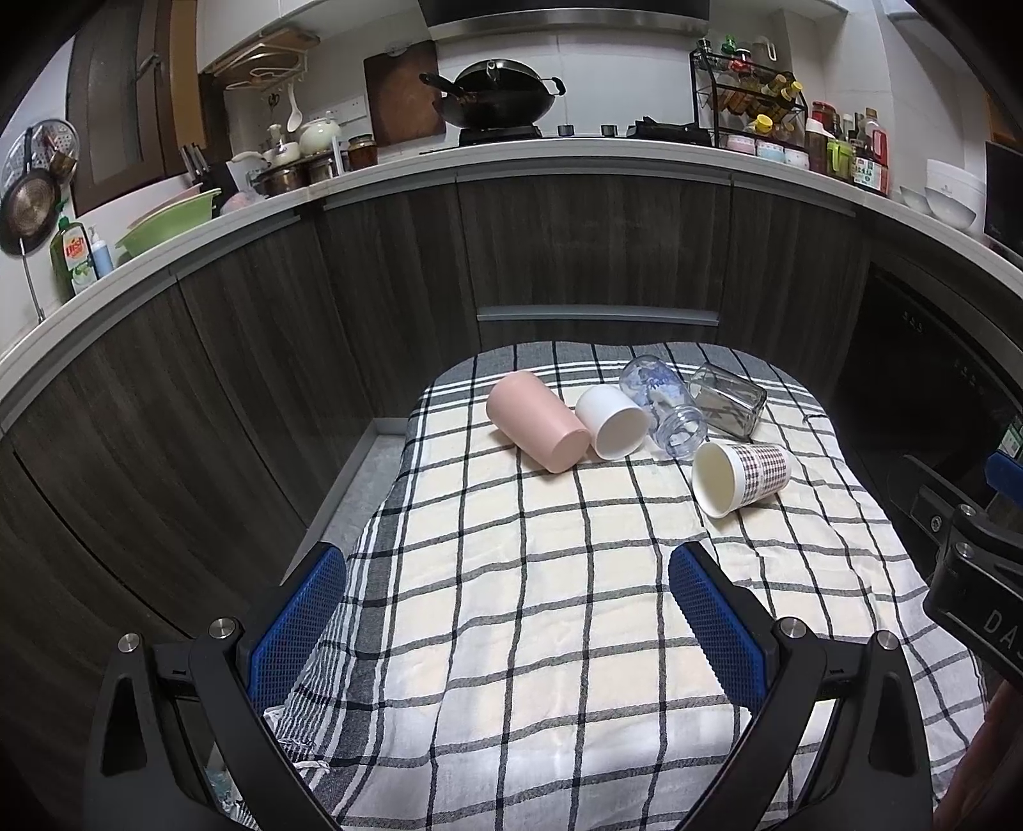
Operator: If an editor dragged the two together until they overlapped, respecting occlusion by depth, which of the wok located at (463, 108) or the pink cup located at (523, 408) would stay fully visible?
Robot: the pink cup
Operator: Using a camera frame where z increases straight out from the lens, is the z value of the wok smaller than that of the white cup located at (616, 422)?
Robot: no
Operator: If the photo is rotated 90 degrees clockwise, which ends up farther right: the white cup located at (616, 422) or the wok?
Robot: the wok
